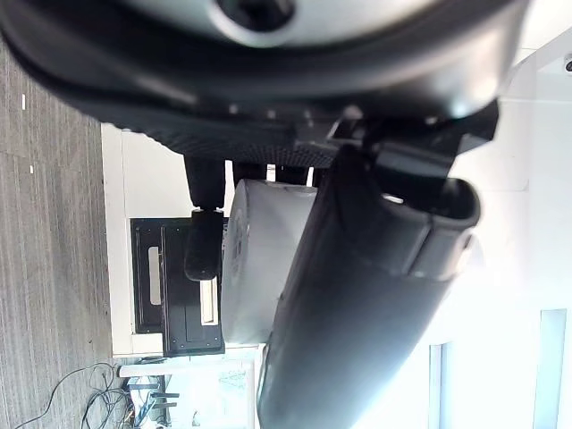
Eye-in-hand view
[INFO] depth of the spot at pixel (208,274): 14.1 centimeters
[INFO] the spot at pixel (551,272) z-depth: 133.4 centimeters
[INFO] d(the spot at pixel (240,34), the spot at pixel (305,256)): 4.2 centimeters
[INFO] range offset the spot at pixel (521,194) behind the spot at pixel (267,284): 123.1 centimeters
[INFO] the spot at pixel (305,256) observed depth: 6.2 centimeters
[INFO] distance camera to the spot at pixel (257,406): 9.1 centimeters
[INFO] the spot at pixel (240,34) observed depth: 4.0 centimeters
